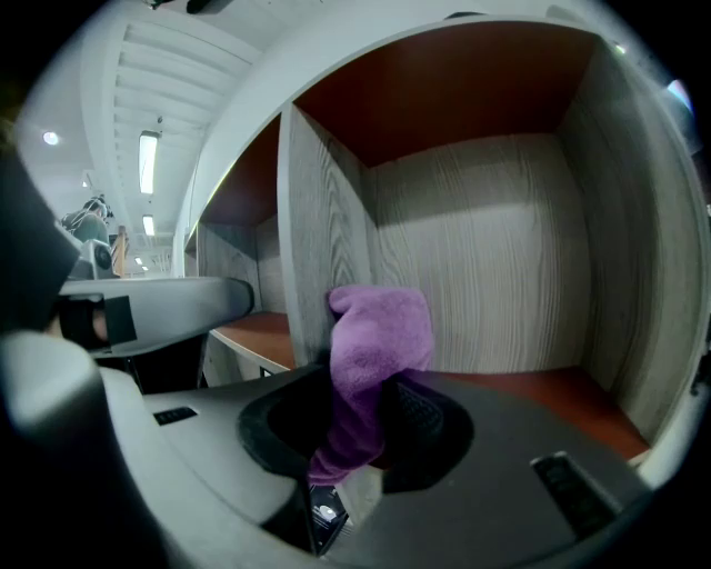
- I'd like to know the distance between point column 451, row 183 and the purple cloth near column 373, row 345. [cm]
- 18.5 cm
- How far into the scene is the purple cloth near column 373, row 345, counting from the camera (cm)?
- 8.3 cm
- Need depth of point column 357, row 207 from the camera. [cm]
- 16.7 cm
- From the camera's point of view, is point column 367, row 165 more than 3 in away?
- Yes
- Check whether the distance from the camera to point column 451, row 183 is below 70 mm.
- No
